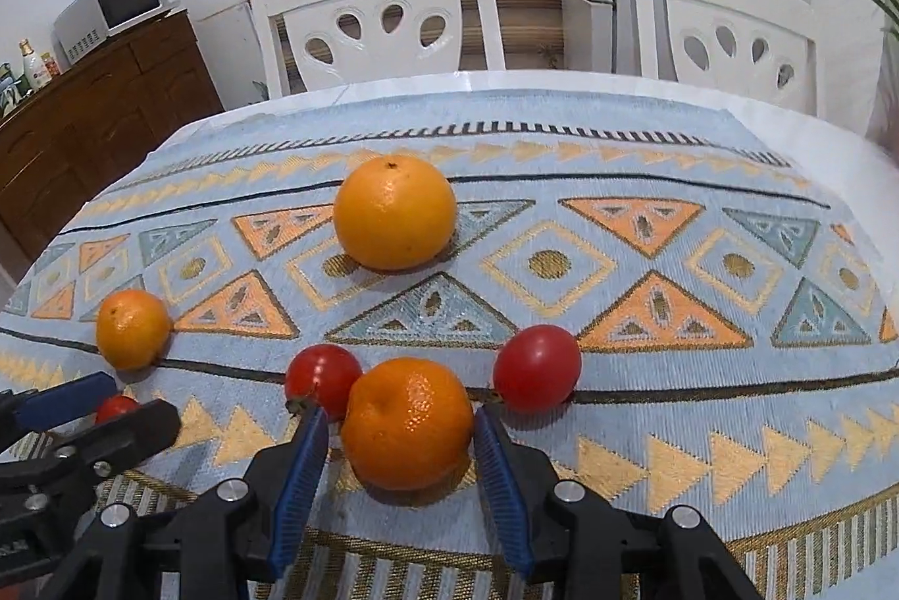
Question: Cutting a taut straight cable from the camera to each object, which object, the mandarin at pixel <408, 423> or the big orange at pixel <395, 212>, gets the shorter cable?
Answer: The mandarin.

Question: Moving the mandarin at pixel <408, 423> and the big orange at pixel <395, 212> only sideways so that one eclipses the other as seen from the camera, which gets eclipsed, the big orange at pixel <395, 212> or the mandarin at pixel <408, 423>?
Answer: The big orange.

